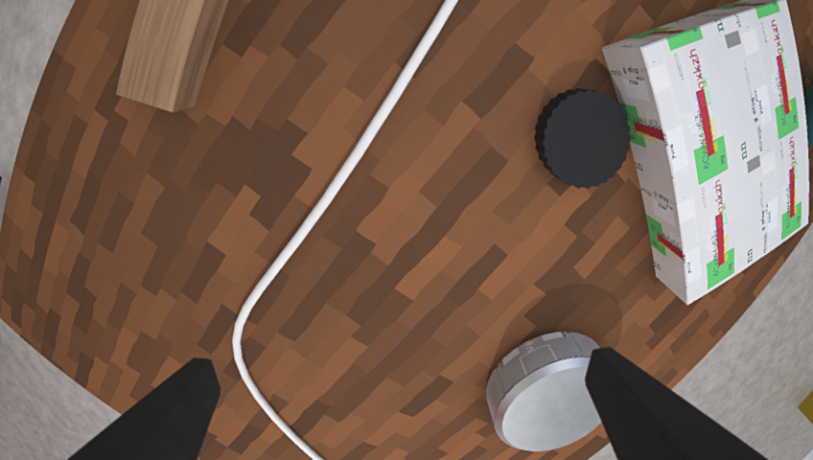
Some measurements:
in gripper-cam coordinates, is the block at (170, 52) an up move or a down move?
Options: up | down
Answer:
up
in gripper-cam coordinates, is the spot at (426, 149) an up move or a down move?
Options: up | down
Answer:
up
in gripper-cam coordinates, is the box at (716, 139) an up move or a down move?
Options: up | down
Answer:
up
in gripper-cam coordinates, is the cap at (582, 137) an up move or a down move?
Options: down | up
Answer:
up
